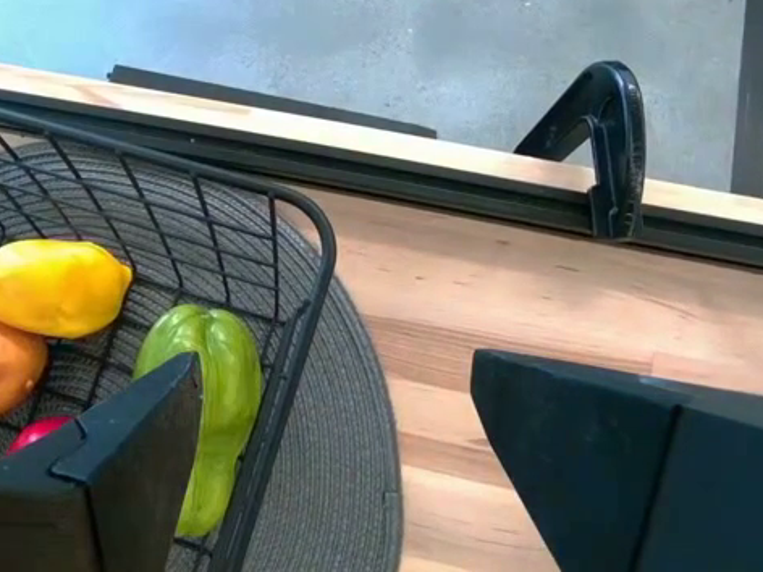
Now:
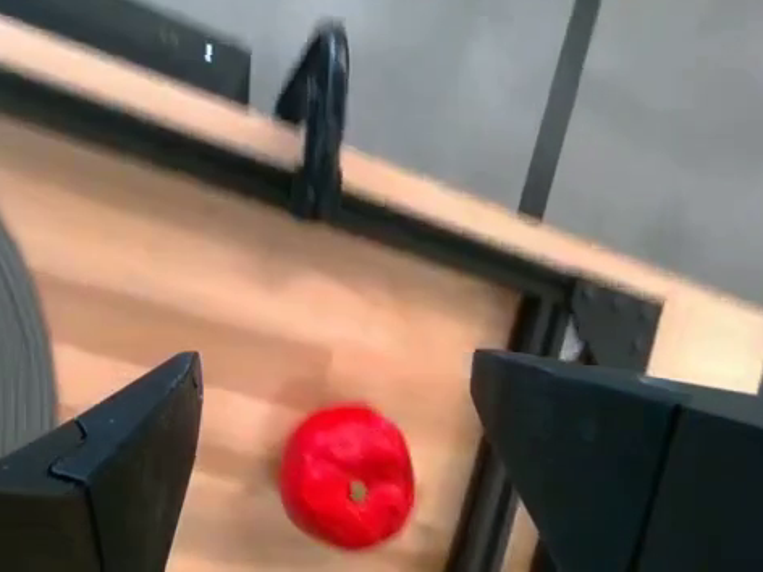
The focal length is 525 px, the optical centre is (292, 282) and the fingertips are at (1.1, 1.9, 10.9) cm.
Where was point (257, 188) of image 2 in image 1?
[555, 217]
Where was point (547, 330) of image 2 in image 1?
out of view
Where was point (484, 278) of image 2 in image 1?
out of view
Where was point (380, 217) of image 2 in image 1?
[688, 228]
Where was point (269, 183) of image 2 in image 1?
[568, 210]
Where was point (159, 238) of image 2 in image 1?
[463, 274]
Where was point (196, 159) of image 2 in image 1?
[493, 198]
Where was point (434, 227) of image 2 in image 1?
[745, 231]
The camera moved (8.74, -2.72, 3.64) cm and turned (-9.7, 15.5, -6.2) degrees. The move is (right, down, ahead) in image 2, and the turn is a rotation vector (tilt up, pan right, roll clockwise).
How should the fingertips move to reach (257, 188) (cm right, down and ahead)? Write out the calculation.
Same point in image 1: (555, 217)
Lens distortion: small
Without the rotation = (555, 217) rotated by (9.7, -15.5, 6.2) degrees = (410, 154)
Shift in x = 410 - 257 = 153 px
Pixels from centre = 410 - 292 = 118 px
Depth = (focal length * move right - pixels from centre * move ahead) / shift = (525 * 8.74 - 118 * 3.64) / 153 = (4588.5 - 429.52) / 153 = 4158.98 / 153 = 27.2 cm
Right of the camera = (x - centre x) * depth / focal length = (257 - 292) * 27.2 / 525 = -1.8 cm
Down from the camera = (y - centre y) * depth / focal length = (188 - 282) * 27.2 / 525 = -4.9 cm
Offset = (right, down, depth) - fingertips = (-1.8, -4.9, 27.2) - (1.1, 1.9, 10.9) = (-2.9, -6.8, 16.3) cm
If I closed now, would that point be between the fingertips? no
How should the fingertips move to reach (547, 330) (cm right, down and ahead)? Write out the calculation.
Same point in image 1: out of view, so can't triangulate
Estimated depth ≈ 30.8 cm
Right of the camera = (x - centre x) * depth / focal length = (547 - 292) * 30.8 / 525 = 15.0 cm
Down from the camera = (y - centre y) * depth / focal length = (330 - 282) * 30.8 / 525 = 2.8 cm
Offset = (right, down, depth) - fingertips = (15.0, 2.8, 30.8) - (1.1, 1.9, 10.9) = (13.9, 0.9, 19.9) cm
If I closed now, would that point be between the fingertips? no
